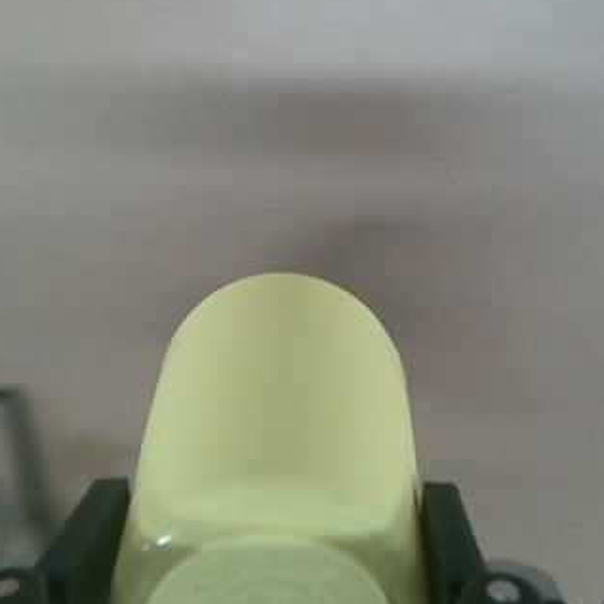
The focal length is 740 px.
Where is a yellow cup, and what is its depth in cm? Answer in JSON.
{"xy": [271, 580], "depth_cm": 12.3}
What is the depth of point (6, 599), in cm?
11.1
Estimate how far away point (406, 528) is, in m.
0.134
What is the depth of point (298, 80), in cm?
31.9
